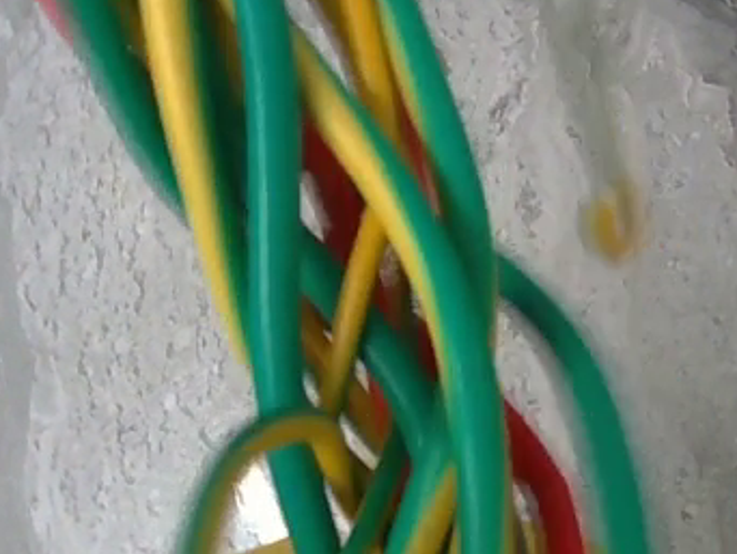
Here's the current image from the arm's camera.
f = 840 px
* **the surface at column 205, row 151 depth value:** 6 centimeters
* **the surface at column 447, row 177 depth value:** 7 centimeters
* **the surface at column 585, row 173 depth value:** 16 centimeters
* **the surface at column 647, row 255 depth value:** 15 centimeters
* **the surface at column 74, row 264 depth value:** 20 centimeters
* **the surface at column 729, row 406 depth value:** 14 centimeters
